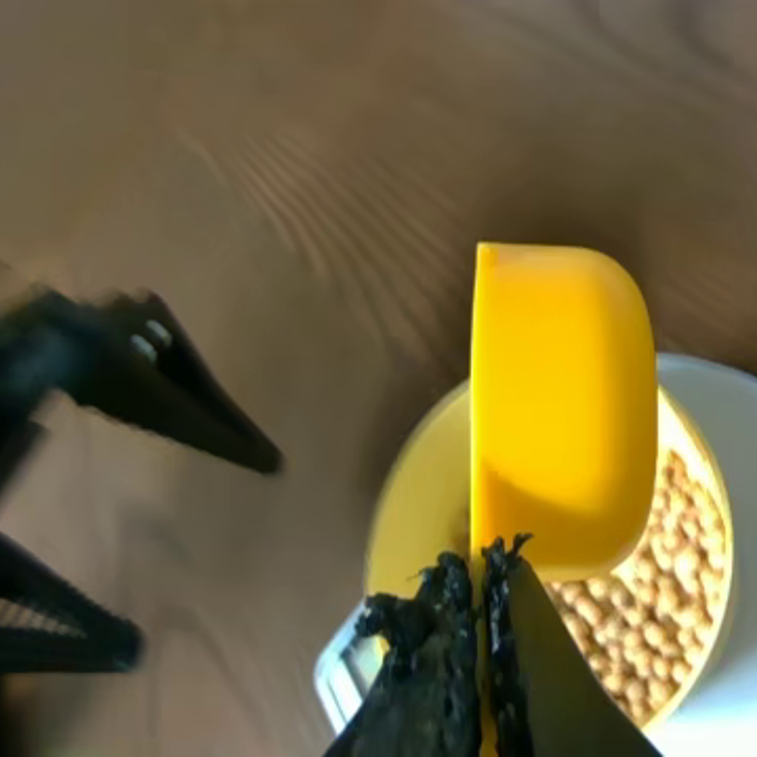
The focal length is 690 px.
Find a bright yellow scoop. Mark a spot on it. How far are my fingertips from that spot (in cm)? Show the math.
Where the fingertips would meet: pixel (457, 625), depth ~ 9.5 cm
Bright yellow scoop: pixel (564, 354), depth ~ 11.8 cm
Forward = object depth - fingertip depth = 11.8 - 9.5 = 2.3 cm
Right of the fingertips ~ 1.8 cm
Down from the fingertips ~ -3.8 cm
Distance = sqrt(forward**2 + right**2 + down**2) = sqrt(2.3**2 + 1.8**2 + (-3.8)**2) = 4.8 cm
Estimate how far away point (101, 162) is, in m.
0.804
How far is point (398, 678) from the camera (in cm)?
6.9
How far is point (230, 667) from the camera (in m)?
0.362
